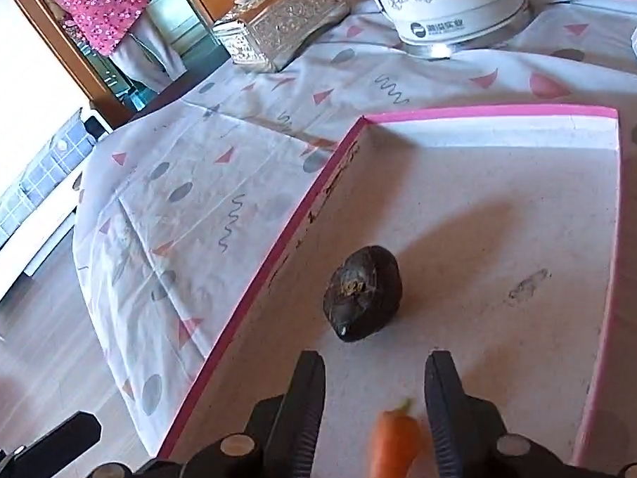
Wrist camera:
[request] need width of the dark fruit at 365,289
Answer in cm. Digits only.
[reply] 4.5
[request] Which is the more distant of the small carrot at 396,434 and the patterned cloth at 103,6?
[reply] patterned cloth
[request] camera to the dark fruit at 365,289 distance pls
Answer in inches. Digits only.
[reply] 8.2
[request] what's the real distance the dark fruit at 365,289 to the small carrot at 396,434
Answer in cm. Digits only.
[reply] 7.2
